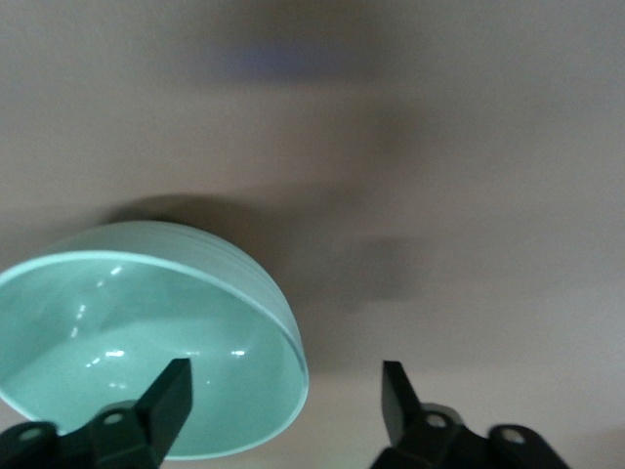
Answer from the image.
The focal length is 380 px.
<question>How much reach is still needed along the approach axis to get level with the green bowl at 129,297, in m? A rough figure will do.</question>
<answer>Still 0.04 m.</answer>
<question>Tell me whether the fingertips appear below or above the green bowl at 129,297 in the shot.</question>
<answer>In the shot, the fingertips are below the green bowl at 129,297.</answer>
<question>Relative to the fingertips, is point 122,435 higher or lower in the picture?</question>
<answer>Point 122,435 is lower in the picture.</answer>
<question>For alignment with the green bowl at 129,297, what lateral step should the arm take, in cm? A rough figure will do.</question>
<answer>Just about 9 cm left.</answer>
